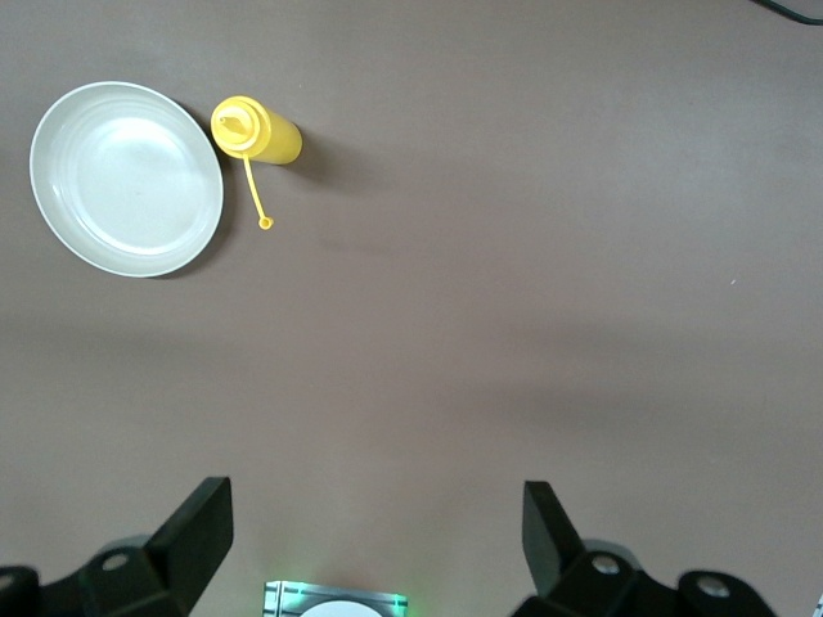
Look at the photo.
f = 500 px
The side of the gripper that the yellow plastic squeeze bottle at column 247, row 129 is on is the left.
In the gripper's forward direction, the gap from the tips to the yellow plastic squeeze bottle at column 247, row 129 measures 25 cm.
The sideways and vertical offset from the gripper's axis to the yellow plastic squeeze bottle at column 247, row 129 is 12 cm to the left and 18 cm up.
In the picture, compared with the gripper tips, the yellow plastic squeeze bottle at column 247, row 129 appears higher.
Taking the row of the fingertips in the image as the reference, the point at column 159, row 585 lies below it.
